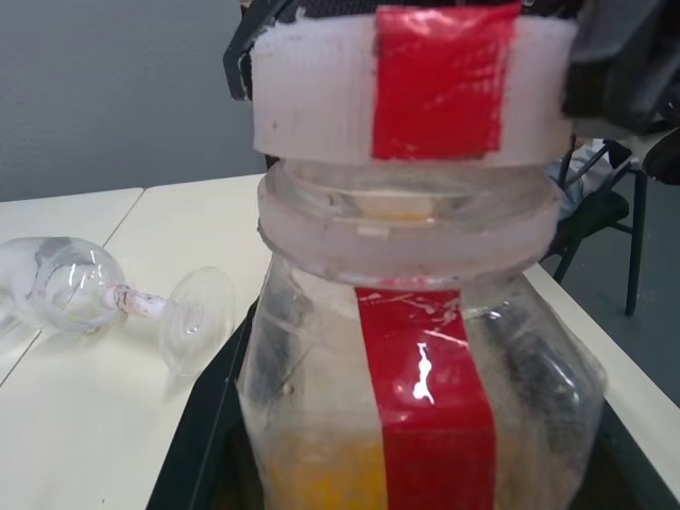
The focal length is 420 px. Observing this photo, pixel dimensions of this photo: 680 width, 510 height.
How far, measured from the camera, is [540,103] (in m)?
0.060

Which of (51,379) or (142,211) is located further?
(142,211)

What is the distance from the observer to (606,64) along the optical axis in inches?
2.48

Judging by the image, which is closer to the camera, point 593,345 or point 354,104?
point 354,104

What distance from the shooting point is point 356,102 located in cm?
6.1

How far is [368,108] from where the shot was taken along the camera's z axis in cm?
6.1

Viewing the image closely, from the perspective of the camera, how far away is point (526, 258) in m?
0.066

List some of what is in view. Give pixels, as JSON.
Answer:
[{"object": "wine glass", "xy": [74, 286]}]

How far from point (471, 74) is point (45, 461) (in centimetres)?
27.3

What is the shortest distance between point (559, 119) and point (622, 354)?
0.249 metres

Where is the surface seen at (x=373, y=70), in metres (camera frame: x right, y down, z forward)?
(0.005, -0.026, 0.058)

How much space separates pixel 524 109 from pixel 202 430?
0.217 feet

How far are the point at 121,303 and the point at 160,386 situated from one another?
0.065 metres

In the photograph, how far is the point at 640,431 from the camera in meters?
0.209

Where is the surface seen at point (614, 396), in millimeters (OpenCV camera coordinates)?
(150, 77, 228)

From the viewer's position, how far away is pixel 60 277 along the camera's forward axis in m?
0.278

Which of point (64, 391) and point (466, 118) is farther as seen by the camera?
point (64, 391)

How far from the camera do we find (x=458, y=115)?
0.199 feet
